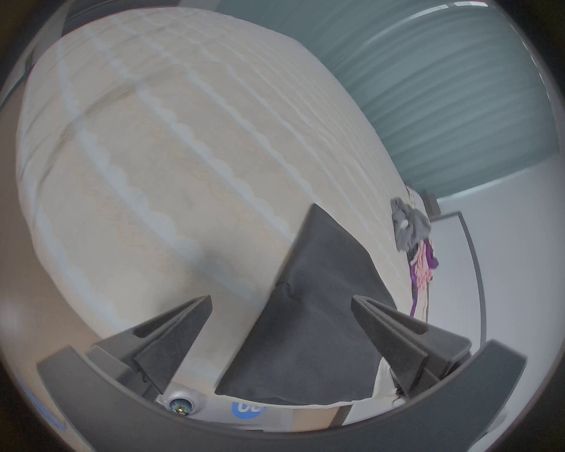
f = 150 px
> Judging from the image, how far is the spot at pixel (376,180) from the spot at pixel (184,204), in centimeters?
about 55.0 cm
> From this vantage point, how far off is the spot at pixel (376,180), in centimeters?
about 46.0 cm
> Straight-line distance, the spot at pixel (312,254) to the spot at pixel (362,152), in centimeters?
about 46.0 cm
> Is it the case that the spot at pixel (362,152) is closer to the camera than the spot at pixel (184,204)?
no
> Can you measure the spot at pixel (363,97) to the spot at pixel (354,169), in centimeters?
about 128.0 cm
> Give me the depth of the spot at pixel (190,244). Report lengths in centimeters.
about 10.9 cm
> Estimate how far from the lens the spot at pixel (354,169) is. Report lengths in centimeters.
about 34.2 cm
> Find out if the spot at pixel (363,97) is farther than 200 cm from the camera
no
